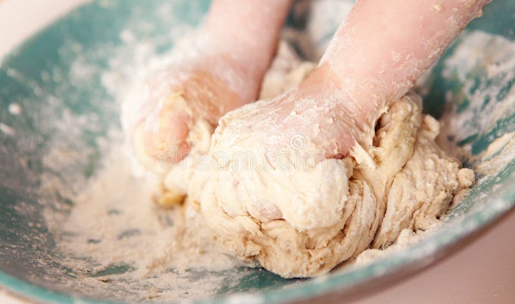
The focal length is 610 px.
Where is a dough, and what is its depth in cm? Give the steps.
Location: (309, 189)
Edges: (139, 163), (471, 184)
Apparent size = √((471 − 139)² + (184 − 163)²) = 333 px
Real size ≈ 21.0 cm
Distance from the camera = focal length × real size / apparent size = 610 × 21.0 / 333 = 38.5 cm
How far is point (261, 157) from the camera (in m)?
0.376
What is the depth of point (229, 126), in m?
0.401
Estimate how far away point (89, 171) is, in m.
0.514
